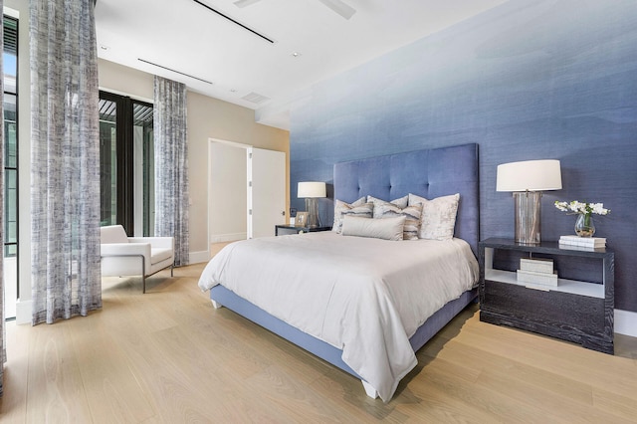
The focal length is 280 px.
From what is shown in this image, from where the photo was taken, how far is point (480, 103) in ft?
9.53

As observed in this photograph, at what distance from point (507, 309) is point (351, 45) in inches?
131

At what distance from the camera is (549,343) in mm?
2080

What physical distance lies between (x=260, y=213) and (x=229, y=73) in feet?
8.90

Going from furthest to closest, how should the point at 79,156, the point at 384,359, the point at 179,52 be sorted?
the point at 179,52
the point at 79,156
the point at 384,359

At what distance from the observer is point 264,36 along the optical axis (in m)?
3.22

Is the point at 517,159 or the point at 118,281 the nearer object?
the point at 517,159

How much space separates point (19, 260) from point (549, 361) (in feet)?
14.1

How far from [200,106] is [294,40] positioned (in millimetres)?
2475

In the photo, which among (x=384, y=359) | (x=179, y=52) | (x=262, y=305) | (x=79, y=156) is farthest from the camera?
(x=179, y=52)

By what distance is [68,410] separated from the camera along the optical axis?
1.41 meters

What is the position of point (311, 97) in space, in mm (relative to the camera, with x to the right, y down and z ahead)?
(-127, -1962, 4695)

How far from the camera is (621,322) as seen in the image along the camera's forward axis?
87.0 inches

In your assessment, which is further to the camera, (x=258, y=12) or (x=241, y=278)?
(x=258, y=12)

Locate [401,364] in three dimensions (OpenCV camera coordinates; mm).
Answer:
(439, 807, 1453)

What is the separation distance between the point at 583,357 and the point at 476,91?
8.26 feet

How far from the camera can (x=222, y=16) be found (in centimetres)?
286

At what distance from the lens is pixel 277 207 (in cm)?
617

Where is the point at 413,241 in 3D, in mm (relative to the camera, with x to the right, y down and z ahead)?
(933, 288, 2699)

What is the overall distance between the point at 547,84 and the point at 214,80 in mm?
4300

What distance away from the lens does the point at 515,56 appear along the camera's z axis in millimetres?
2678

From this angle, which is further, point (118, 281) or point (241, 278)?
point (118, 281)

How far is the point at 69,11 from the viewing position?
259cm
